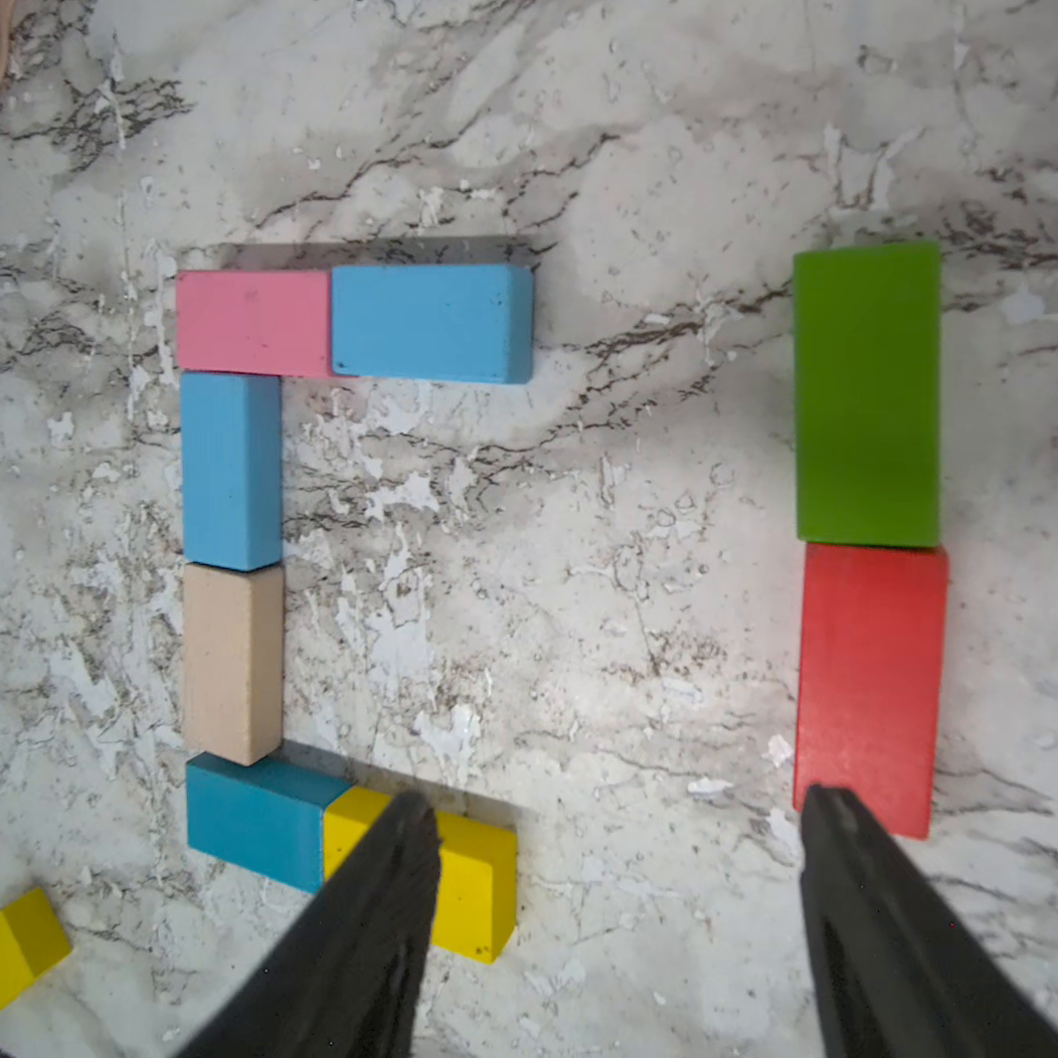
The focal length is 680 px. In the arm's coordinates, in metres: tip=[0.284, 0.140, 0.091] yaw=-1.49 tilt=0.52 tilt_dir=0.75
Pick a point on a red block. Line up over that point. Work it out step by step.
Red block: pixel (877, 590)
Going straight down, the gripper lands at: (719, 638)
Offset right in the image ~ 0.038 m
Offset up in the image ~ 0.019 m
Image right, in the arm's axes = (cos(yaw), sin(yaw)) = (cos(-1.49), sin(-1.49)) = (0.081, -0.997)
Image up, in the arm's axes = (-sin(yaw), cos(yaw)) = (0.997, 0.081)
Move = offset right * image right + offset up * image up = 0.038 * (0.081, -0.997) + 0.019 * (0.997, 0.081) = (0.022, -0.036) m
Target = tip + move = (0.284, 0.140) + (0.022, -0.036) = (0.306, 0.104) m
Distance to move = sqrt(0.022**2 + (-0.036)**2) = 0.042 m
Lined up to begin with (within 0.02 m)? 0.042 >= 0.02, so no
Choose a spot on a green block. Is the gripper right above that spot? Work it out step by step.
Green block: pixel (864, 293)
Going straight down, the gripper lands at: (719, 638)
Offset right in the image ~ 0.034 m
Offset up in the image ~ 0.080 m
Image right, in the arm's axes = (cos(yaw), sin(yaw)) = (cos(-1.49), sin(-1.49)) = (0.081, -0.997)
Image up, in the arm's axes = (-sin(yaw), cos(yaw)) = (0.997, 0.081)
Move = offset right * image right + offset up * image up = 0.034 * (0.081, -0.997) + 0.080 * (0.997, 0.081) = (0.083, -0.027) m
Target = tip + move = (0.284, 0.140) + (0.083, -0.027) = (0.367, 0.113) m
Distance to move = sqrt(0.083**2 + (-0.027)**2) = 0.087 m
Lined up (within 0.02 m)? 0.087 >= 0.02, so no
